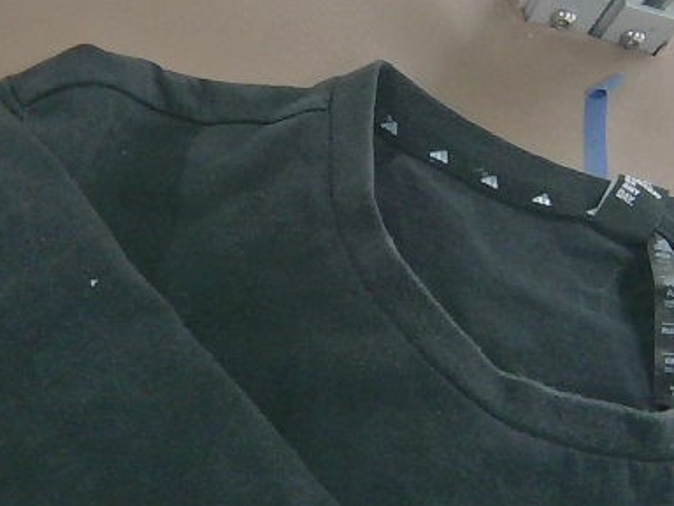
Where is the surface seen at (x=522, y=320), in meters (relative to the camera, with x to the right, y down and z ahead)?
(0.061, 0.022, 0.269)

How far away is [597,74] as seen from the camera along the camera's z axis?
33.4 centimetres

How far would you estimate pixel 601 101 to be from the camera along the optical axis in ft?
1.08

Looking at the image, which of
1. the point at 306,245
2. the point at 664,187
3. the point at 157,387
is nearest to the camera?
the point at 157,387

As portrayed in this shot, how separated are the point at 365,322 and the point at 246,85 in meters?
0.10

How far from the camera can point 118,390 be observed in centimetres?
22.1

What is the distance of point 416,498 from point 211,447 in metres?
0.06

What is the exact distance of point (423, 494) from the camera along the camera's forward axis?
0.23 metres

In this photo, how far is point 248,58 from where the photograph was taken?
0.30 metres

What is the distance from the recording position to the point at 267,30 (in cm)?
30.8

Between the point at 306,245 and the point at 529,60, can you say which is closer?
the point at 306,245

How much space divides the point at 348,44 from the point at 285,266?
0.11 metres

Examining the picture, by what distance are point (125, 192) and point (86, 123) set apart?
0.02 metres

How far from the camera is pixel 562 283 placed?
11.11 inches

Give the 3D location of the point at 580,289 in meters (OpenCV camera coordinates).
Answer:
(0.084, 0.012, 0.283)

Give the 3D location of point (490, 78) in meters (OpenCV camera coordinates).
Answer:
(0.061, -0.070, 0.322)

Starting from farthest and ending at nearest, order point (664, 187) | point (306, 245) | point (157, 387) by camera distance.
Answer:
point (664, 187) > point (306, 245) > point (157, 387)

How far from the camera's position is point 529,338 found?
0.27 m

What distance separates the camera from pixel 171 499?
211 mm

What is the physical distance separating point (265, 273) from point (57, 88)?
88 millimetres

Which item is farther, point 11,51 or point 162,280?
point 11,51

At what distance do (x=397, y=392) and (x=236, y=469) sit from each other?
5.4 cm

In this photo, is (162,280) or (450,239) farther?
(450,239)
